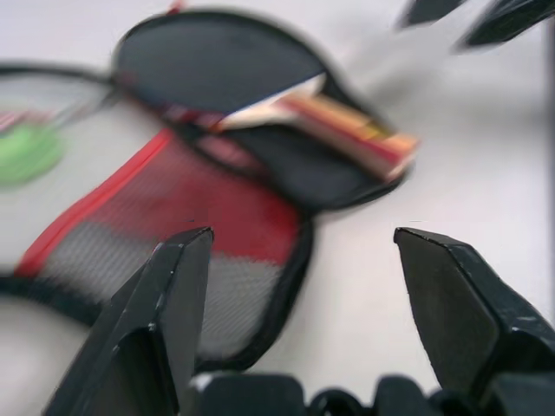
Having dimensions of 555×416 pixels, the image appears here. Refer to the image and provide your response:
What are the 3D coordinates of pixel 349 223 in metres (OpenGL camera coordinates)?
(0.042, -0.008, -0.204)

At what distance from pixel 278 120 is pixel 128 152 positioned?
10.2cm

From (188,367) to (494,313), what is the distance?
0.06m

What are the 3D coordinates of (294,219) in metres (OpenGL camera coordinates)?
(0.010, -0.006, -0.197)

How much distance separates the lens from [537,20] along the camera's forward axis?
165 mm

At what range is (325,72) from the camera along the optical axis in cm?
29.4

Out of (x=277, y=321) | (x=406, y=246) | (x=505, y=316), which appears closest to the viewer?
(x=505, y=316)

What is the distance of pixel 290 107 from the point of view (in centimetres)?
24.1

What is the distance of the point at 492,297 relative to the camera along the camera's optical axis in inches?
2.54

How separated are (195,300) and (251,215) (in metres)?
0.11

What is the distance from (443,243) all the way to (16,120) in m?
0.26

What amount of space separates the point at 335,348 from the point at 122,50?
277 mm

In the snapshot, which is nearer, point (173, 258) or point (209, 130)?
point (173, 258)

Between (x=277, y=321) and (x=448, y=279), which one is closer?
(x=448, y=279)

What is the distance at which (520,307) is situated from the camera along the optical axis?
0.206 feet

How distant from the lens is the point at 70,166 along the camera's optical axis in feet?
0.68

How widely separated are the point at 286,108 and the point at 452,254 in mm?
187

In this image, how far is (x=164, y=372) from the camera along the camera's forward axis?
0.06m

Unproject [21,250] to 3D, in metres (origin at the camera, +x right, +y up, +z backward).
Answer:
(-0.126, -0.021, -0.167)

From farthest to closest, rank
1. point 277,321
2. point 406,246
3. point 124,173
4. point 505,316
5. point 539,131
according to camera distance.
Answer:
1. point 539,131
2. point 124,173
3. point 277,321
4. point 406,246
5. point 505,316

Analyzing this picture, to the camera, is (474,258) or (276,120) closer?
(474,258)

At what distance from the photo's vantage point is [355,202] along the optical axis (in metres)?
0.21

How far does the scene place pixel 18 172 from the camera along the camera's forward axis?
0.642 ft
